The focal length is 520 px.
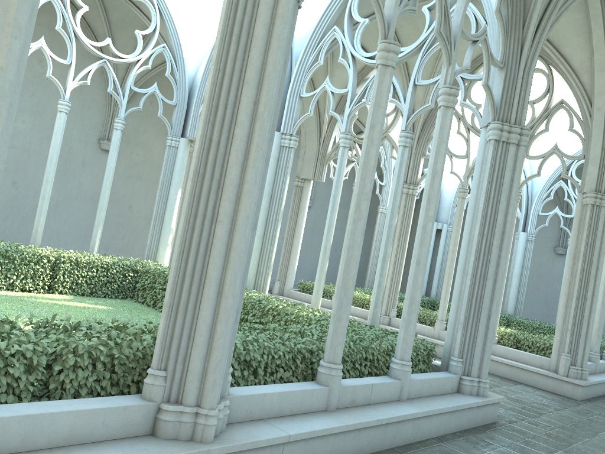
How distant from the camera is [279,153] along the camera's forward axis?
1043 cm

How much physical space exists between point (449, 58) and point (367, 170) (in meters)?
2.10

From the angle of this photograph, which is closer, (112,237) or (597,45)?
(597,45)

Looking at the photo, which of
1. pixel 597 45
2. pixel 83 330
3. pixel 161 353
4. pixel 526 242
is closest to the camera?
pixel 161 353

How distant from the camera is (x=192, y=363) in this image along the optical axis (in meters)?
3.78

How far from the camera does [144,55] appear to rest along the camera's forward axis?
12.4 metres

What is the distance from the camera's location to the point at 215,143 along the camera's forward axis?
3.85m

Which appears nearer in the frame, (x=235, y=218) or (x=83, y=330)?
(x=235, y=218)

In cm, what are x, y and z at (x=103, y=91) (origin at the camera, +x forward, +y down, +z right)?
(1602, -413, -608)

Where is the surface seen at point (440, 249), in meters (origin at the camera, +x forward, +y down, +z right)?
(22.01, 0.93, 5.80)

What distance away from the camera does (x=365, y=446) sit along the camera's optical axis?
5.08 metres

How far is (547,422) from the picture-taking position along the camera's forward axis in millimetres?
7809

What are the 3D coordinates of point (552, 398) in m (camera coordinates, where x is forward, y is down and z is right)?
(9.72, 3.18, 4.64)

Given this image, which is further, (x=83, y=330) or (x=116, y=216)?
(x=116, y=216)

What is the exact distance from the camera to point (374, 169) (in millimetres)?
5236

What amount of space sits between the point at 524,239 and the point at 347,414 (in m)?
16.7

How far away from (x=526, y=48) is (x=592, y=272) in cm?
535

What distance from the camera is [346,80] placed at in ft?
51.2

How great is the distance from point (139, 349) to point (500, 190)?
17.4 feet

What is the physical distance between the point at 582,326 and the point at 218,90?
947 centimetres

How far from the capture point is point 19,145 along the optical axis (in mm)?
14488

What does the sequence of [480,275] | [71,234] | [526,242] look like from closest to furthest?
[480,275], [71,234], [526,242]

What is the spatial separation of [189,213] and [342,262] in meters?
1.89
